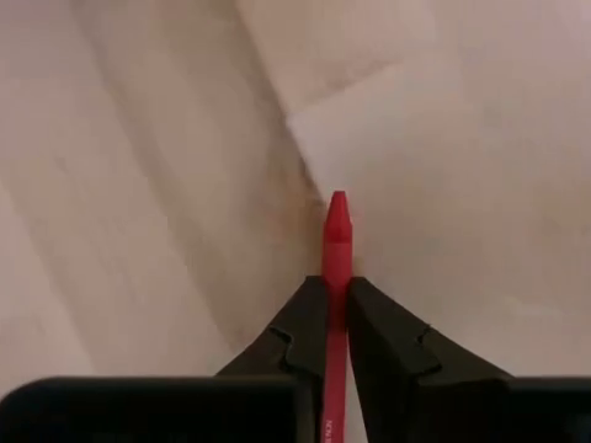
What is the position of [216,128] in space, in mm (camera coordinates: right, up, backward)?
(-22, 26, -112)

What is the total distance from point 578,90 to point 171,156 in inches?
4.13

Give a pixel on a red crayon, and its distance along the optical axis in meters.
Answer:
(335, 251), 0.104 meters

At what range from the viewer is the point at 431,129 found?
0.099 m

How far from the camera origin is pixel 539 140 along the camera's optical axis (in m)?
0.094

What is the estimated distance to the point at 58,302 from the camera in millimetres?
126

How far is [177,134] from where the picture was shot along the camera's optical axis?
114 millimetres

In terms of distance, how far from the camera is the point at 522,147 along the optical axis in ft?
0.310

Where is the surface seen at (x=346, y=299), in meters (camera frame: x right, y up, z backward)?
(0.013, -0.020, -0.103)

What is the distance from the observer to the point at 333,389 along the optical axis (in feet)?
0.350

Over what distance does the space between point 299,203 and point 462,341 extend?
0.055 metres

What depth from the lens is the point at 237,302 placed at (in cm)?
11.5

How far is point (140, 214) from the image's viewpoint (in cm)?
11.9

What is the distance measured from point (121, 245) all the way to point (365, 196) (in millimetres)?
73

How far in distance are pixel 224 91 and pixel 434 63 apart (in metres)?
0.055

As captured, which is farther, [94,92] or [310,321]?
[94,92]

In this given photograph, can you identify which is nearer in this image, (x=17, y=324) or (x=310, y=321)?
(x=310, y=321)
